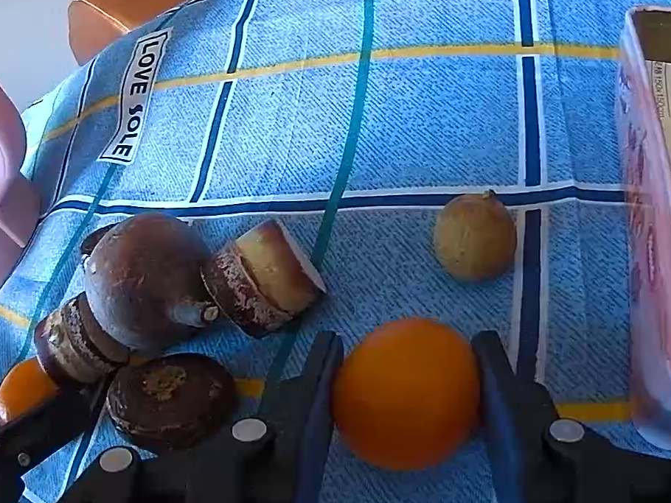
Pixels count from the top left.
Which side of the image, right or left, is nearer to the loose brown fruit seen at x=475, y=237? -> right
If a printer prints this photo starting from its top edge, which of the loose brown fruit seen at x=475, y=237 or the larger orange seen at x=407, y=393 gets printed first? -> the loose brown fruit
